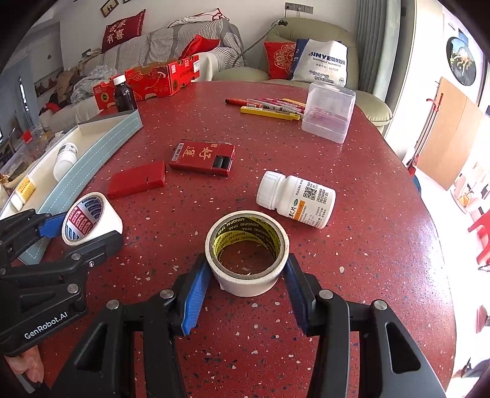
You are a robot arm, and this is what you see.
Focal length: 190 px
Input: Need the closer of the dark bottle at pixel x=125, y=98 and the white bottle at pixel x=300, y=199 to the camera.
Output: Closer: the white bottle
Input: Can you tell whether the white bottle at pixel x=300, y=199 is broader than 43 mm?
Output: no
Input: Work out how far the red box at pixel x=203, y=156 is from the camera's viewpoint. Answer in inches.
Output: I'd estimate 7 in.
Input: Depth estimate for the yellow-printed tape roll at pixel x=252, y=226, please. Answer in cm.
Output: It's about 12 cm away.
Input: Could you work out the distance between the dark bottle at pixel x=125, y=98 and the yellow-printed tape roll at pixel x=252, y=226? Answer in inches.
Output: Estimated: 14 in.
